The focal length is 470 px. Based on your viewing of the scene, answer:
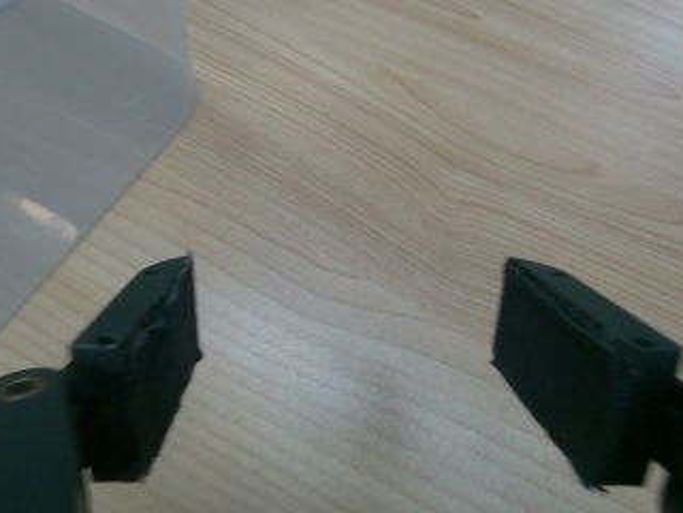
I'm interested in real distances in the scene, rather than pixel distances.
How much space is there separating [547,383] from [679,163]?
0.574 feet

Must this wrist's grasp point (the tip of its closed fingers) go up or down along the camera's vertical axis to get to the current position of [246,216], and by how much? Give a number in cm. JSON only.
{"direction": "up", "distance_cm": 2.1}

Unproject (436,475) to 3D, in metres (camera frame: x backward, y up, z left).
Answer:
(-0.142, -0.066, -0.028)

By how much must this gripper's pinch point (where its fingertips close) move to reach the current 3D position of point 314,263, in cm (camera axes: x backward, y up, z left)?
(-5.3, 0.4, 1.0)

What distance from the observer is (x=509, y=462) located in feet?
0.480

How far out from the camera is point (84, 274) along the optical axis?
6.00 inches

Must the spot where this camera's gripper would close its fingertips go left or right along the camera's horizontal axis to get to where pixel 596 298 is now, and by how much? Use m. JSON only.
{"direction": "right", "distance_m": 0.043}

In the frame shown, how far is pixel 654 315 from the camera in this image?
175 mm

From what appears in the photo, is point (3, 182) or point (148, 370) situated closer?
point (148, 370)

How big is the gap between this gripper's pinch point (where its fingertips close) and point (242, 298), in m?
0.056

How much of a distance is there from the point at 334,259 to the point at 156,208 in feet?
0.223

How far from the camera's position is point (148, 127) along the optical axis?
181 millimetres

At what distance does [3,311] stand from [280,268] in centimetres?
9.3

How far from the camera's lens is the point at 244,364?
0.147m

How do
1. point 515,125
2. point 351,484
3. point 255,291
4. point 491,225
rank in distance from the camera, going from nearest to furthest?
point 351,484
point 255,291
point 491,225
point 515,125

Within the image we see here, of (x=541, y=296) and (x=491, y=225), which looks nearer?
(x=541, y=296)

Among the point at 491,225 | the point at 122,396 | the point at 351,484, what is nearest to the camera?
the point at 122,396

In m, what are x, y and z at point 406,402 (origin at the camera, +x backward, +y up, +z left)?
(-0.150, -0.047, -0.020)

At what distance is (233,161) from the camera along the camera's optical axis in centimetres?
17.9

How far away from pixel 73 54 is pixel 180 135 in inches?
2.55

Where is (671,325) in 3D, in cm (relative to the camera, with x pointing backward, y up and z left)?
(-17.4, -2.5, -11.7)

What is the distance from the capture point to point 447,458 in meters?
0.144

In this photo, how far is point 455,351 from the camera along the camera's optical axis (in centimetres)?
15.9

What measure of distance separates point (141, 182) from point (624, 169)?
0.197 metres

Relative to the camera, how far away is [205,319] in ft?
0.497

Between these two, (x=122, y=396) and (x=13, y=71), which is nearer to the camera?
(x=122, y=396)
